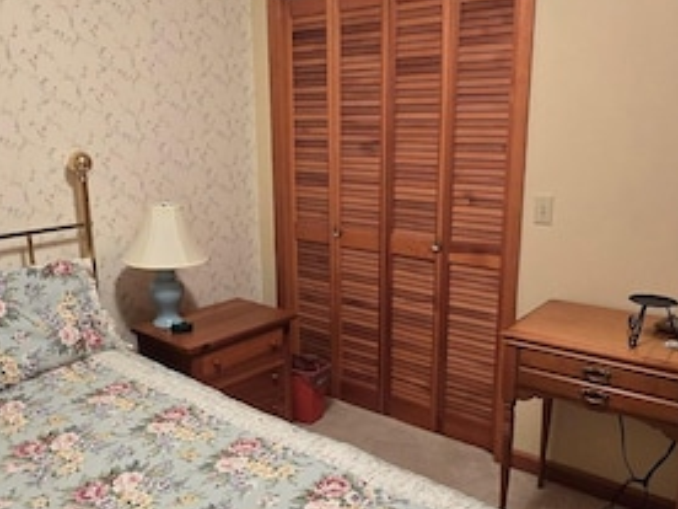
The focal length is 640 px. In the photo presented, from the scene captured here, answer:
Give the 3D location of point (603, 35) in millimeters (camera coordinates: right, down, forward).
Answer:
(892, -734, 2207)

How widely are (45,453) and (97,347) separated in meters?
0.68

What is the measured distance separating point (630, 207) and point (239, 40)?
1.97 m

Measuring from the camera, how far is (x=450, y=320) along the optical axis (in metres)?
2.76

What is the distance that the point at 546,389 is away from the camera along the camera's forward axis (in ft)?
6.68

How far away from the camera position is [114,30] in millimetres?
2620

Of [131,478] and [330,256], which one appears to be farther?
[330,256]

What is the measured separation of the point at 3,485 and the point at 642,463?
2118 millimetres

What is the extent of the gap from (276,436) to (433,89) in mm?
1578

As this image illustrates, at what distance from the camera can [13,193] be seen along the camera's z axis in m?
2.39

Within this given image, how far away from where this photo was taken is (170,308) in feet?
8.88

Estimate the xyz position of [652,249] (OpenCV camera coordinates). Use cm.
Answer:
(107, -1, 221)

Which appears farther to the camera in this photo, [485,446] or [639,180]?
[485,446]

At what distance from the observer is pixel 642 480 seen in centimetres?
234

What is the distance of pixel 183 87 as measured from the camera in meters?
2.91

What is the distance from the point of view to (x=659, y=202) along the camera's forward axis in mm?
2174

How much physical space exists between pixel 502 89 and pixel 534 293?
0.79 meters

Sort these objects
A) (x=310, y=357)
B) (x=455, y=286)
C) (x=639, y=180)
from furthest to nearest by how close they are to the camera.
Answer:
(x=310, y=357), (x=455, y=286), (x=639, y=180)

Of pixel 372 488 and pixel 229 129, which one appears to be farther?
pixel 229 129

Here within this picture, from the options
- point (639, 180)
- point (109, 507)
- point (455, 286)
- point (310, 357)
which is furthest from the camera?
point (310, 357)

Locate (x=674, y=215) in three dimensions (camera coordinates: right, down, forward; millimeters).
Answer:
(1117, -125, 2151)

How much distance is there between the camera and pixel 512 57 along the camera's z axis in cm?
241

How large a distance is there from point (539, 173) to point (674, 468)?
46.2 inches
